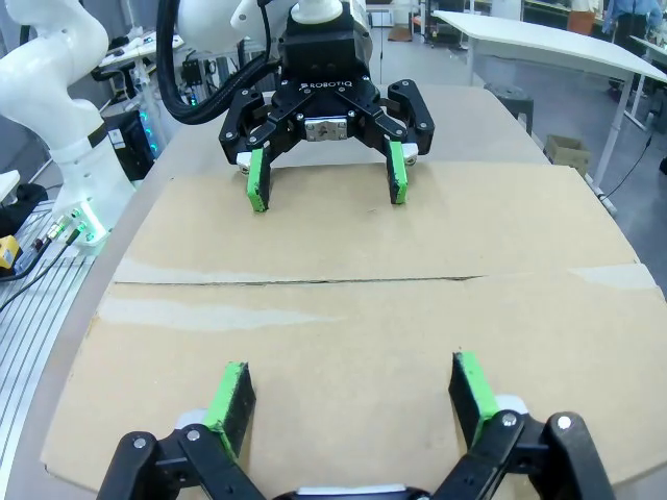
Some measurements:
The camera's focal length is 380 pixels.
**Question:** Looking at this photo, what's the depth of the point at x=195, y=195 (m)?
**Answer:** 0.267 meters

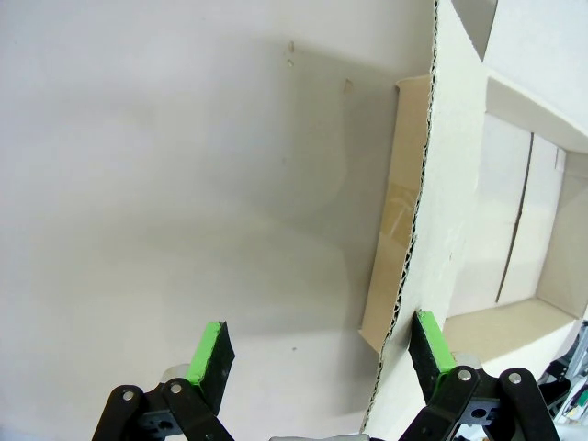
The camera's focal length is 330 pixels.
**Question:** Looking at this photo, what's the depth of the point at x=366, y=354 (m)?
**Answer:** 0.352 meters

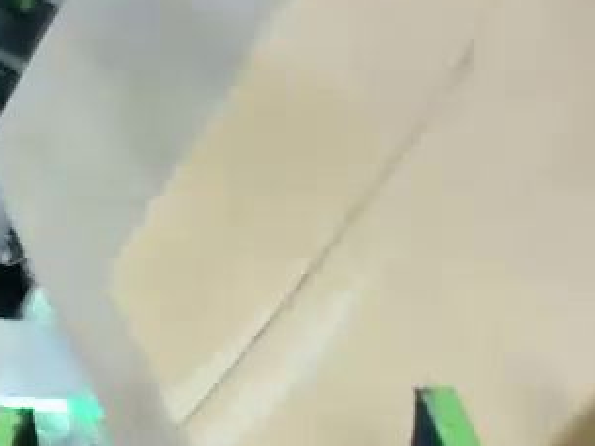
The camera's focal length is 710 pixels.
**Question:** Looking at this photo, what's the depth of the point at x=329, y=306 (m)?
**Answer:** 0.295 meters

